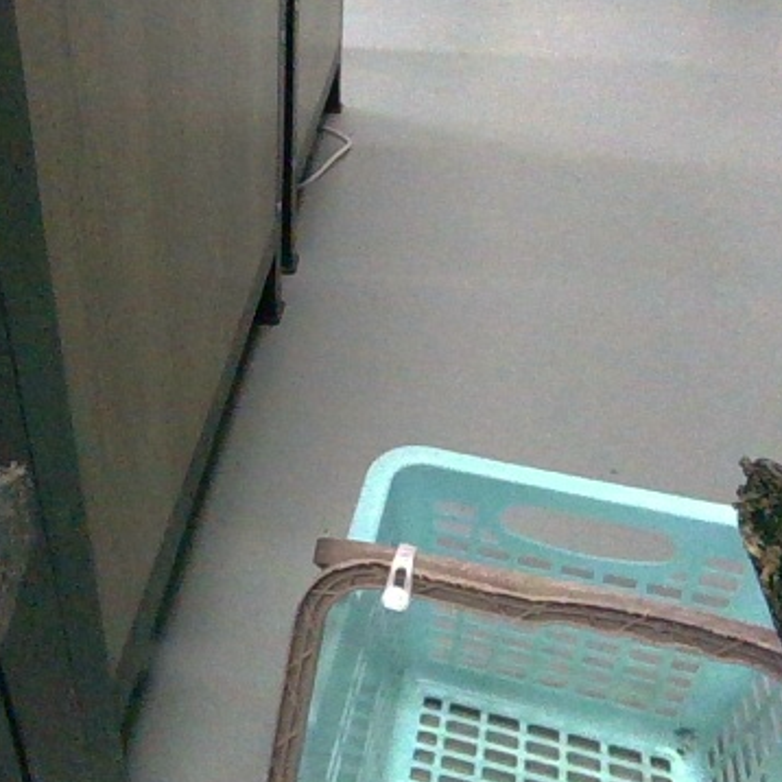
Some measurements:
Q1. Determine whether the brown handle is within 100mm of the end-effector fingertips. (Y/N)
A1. N

